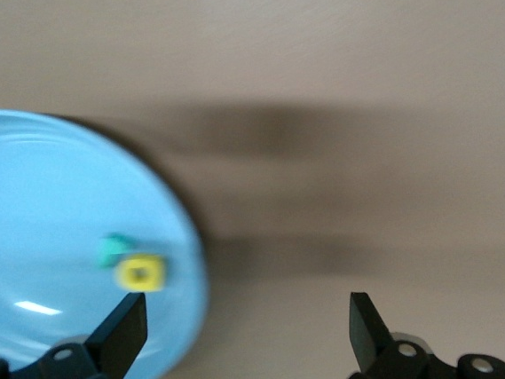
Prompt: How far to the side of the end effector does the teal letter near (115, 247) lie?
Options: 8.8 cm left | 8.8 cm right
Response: 8.8 cm left

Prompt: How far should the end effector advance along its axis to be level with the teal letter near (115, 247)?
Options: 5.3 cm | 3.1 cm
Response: 5.3 cm

